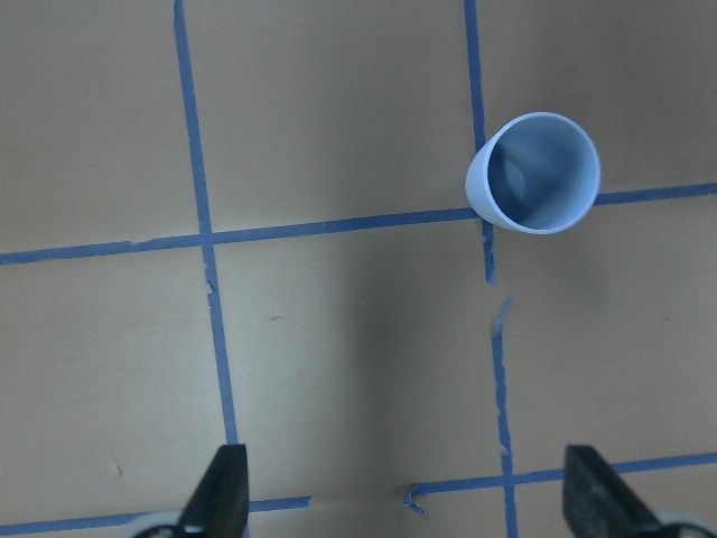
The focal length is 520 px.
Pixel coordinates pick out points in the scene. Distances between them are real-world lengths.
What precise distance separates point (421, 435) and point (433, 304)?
0.117 m

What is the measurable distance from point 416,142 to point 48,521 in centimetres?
46.4

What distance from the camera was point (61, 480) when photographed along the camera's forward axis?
455 millimetres

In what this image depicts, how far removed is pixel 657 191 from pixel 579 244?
81 millimetres

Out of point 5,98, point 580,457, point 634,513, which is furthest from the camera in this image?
point 5,98

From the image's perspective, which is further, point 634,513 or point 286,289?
point 286,289

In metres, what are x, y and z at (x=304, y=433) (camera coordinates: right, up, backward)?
(-0.052, -0.145, -0.457)

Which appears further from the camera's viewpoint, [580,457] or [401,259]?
[401,259]

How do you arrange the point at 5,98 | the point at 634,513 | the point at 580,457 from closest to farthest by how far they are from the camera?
1. the point at 634,513
2. the point at 580,457
3. the point at 5,98

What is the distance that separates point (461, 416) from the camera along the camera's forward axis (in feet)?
1.506

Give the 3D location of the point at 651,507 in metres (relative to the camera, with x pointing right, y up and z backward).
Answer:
(0.263, -0.218, -0.470)

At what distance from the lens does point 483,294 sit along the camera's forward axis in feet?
1.481

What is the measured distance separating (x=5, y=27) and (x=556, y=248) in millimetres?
499

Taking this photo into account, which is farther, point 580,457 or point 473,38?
point 473,38

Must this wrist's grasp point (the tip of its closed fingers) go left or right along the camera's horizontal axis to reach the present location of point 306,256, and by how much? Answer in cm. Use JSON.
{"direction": "left", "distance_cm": 6.1}

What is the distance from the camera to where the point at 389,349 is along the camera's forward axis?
0.453 meters

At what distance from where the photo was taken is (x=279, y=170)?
439 mm

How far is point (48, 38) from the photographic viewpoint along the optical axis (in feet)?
1.398

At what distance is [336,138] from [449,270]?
149 mm

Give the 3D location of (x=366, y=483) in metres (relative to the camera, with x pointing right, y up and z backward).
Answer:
(0.003, -0.192, -0.462)

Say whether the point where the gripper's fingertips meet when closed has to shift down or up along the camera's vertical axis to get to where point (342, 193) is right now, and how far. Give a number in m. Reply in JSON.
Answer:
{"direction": "up", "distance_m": 0.122}

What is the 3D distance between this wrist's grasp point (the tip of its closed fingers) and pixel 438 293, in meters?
0.297

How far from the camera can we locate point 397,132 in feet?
1.441

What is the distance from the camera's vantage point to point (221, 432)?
0.455 m

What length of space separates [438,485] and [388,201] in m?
0.257

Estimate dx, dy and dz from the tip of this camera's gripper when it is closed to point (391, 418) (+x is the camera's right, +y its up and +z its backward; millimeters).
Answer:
(13, -74, -297)

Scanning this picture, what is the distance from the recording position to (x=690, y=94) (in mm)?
443
